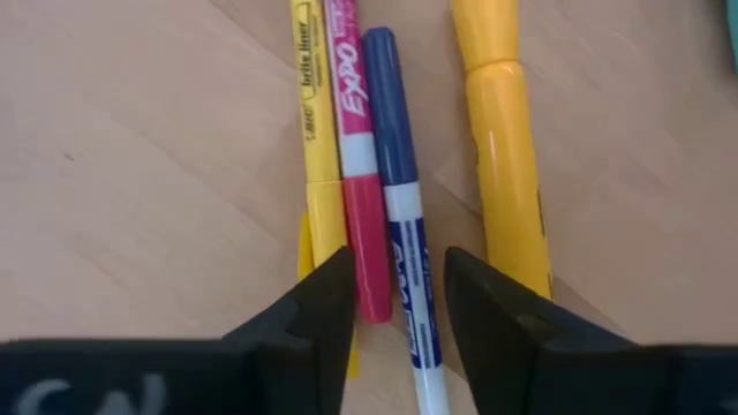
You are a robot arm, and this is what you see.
line length the blue marker at pixel [397, 173] to the thin yellow marker at pixel [314, 104]	3.3cm
the surface at [680, 85] distance from viewpoint	12.2cm
lens-to-pink marker at pixel [351, 137] distance	11.3cm
sensor-to-blue marker at pixel [397, 173] distance	11.5cm
lens-to-surface at [227, 306] distance	13.0cm
